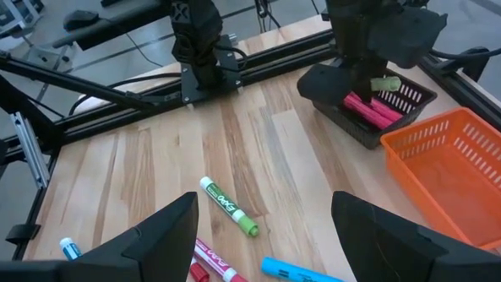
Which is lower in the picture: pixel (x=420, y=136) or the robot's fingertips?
the robot's fingertips
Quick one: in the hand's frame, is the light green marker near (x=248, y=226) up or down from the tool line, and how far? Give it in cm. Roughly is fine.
16 down
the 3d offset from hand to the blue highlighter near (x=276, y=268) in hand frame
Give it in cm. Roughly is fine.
3 to the right, then 18 down, then 15 forward
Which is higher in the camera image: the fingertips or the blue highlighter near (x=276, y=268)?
the fingertips
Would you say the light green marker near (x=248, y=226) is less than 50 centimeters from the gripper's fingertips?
yes
